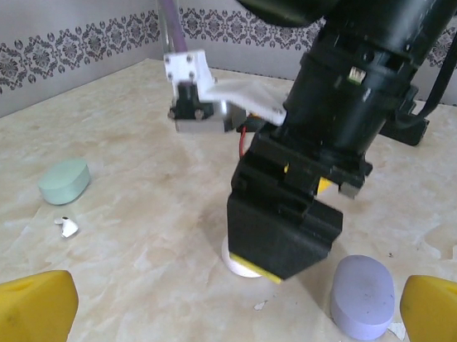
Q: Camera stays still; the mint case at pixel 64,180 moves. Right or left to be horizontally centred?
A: right
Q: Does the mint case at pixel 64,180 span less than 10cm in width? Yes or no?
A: yes
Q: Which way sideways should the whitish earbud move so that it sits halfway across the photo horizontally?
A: right
